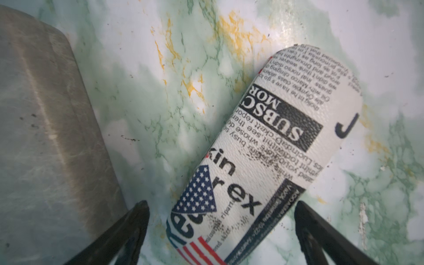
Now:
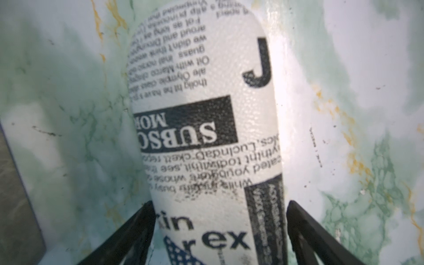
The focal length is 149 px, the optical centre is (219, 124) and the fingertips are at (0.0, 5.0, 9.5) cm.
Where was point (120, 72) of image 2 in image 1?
[177, 91]
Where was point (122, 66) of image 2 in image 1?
[178, 86]
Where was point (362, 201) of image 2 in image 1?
[383, 176]
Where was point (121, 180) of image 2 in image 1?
[180, 170]
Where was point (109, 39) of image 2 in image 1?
[168, 68]
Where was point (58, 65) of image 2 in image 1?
[136, 91]
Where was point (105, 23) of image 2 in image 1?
[165, 58]
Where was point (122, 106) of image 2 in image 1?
[179, 115]
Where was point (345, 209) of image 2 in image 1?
[367, 185]
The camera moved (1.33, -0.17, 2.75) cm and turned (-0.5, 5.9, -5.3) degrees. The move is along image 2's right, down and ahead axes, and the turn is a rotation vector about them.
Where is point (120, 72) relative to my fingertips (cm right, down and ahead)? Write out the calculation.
Same point in image 1: (177, 91)
Lens distortion: small
Without the rotation = (177, 91) rotated by (0.5, -5.9, 5.3) degrees = (163, 84)
Parallax in x = 163 − 120 = 43 px
Pixels from centre = 163 − 219 = -56 px
Depth = (focal length × move right − pixels from centre × move ahead) ÷ parallax = (149 × 1.33 − (-56) × 2.75) ÷ 43 = (198.17 − (-154)) ÷ 43 = 352.17 ÷ 43 = 8.2 cm
Right of the camera ≈ -5.5 cm
Down from the camera ≈ -2.7 cm
From the fingertips = (right, down, depth) − fingertips = (-5.5, -2.7, 8.2) − (0.0, 5.0, 9.5) = (-5.5, -7.7, -1.3) cm
Between the fingers? no
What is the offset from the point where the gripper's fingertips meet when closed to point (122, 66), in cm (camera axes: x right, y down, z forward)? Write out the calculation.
Same point in image 1: (178, 86)
Lens distortion: small
Without the rotation = (178, 86) rotated by (0.5, -5.9, 5.3) degrees = (165, 79)
Parallax in x = 165 − 122 = 43 px
Pixels from centre = 165 − 219 = -54 px
Depth = (focal length × move right − pixels from centre × move ahead) ÷ parallax = (149 × 1.33 − (-54) × 2.75) ÷ 43 = (198.17 − (-148.5)) ÷ 43 = 346.67 ÷ 43 = 8.1 cm
Right of the camera = (x − centre x) × depth ÷ focal length = (122 − 219) × 8.1 ÷ 149 = -5.3 cm
Down from the camera = (y − centre y) × depth ÷ focal length = (66 − 124) × 8.1 ÷ 149 = -3.2 cm
From the fingertips = (right, down, depth) − fingertips = (-5.3, -3.2, 8.1) − (0.0, 5.0, 9.5) = (-5.3, -8.2, -1.4) cm
Between the fingers? no
